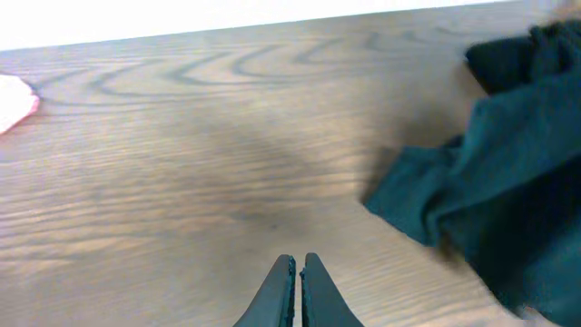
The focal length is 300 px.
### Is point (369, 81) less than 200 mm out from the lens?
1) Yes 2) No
2) No

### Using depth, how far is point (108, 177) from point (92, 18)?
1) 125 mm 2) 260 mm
2) 260 mm

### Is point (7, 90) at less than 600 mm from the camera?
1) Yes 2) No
1) Yes

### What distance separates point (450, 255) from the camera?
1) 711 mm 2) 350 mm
2) 350 mm

